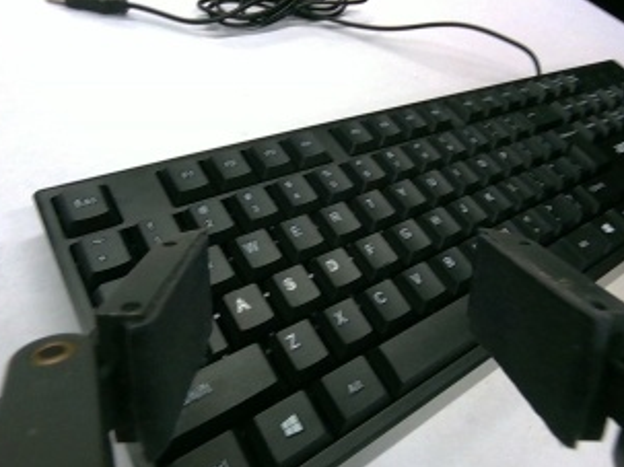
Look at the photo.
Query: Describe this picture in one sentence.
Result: A black wired computer keyboard lies on a white surface, with its coiled cable behind it and two dark gripper fingers in the foreground.
Query: Can you tell me whether pixel (336, 46) or pixel (305, 439) is closer to the camera?
Result: pixel (305, 439)
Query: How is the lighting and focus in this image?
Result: The white surface is brightly lit, and the picture is somewhat soft and grainy.
Query: in the picture how much farther away pixel (73, 103) is than the letter keys at (338, 260)
[cm]
Result: 4.6 centimetres
Query: How far does the camera sit from pixel (180, 219), in cm?
Result: 16.6 centimetres
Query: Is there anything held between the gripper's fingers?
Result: No, nothing is held between them.
